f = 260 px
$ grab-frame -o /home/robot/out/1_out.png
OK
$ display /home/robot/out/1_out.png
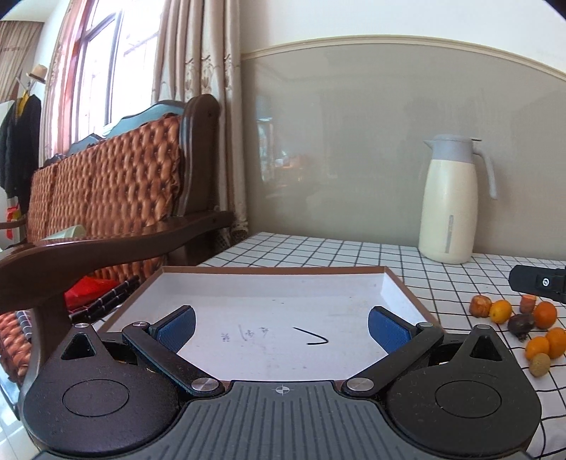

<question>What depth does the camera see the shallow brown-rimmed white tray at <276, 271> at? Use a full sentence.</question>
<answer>The camera's distance to the shallow brown-rimmed white tray at <276, 271> comes out to 0.363 metres.</answer>
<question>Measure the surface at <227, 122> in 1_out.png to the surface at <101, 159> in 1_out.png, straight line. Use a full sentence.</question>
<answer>A straight line from the surface at <227, 122> in 1_out.png to the surface at <101, 159> in 1_out.png would be 0.503 metres long.</answer>
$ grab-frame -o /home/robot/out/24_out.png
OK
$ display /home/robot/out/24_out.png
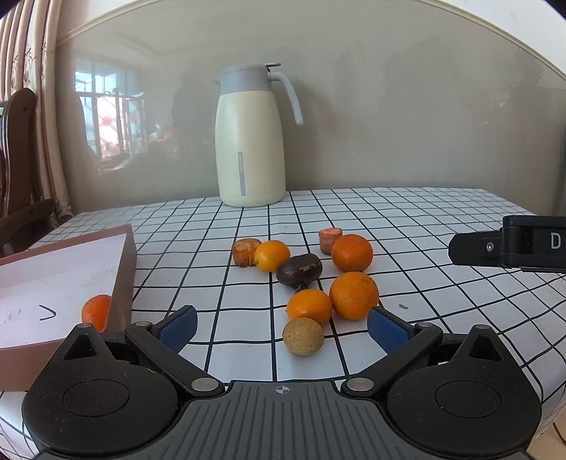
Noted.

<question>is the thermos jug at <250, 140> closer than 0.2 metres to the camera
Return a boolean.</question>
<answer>False</answer>
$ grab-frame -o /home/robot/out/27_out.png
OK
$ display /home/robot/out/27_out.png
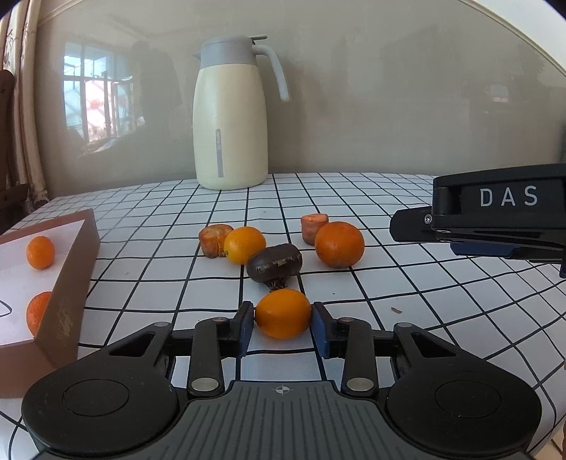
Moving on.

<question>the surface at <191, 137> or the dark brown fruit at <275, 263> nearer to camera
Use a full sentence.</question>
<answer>Of the surface at <191, 137> and the dark brown fruit at <275, 263>, nearest the camera position is the dark brown fruit at <275, 263>.</answer>
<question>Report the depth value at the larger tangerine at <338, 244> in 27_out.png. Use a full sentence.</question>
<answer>The range from the camera to the larger tangerine at <338, 244> in 27_out.png is 0.209 metres.</answer>
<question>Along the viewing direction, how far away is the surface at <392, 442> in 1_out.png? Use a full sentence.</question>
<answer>Measured from the camera, the surface at <392, 442> in 1_out.png is 0.039 metres away.</answer>
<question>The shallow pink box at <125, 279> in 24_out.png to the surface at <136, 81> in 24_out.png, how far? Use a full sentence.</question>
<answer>The shallow pink box at <125, 279> in 24_out.png and the surface at <136, 81> in 24_out.png sit about 0.544 metres from each other.</answer>
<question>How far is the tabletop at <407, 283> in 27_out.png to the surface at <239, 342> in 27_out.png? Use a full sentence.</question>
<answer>The surface at <239, 342> in 27_out.png lies at a distance from the tabletop at <407, 283> in 27_out.png of about 0.161 metres.</answer>
